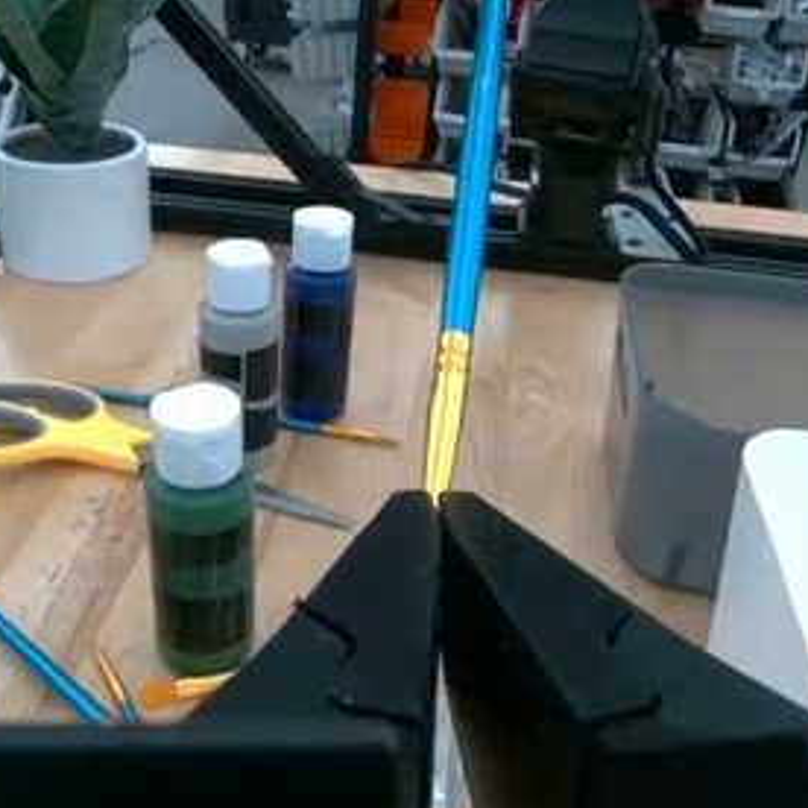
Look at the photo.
What width must the gripper clear to close on the white cap at x=194, y=408 in inches? Answer: About 1.0 inches
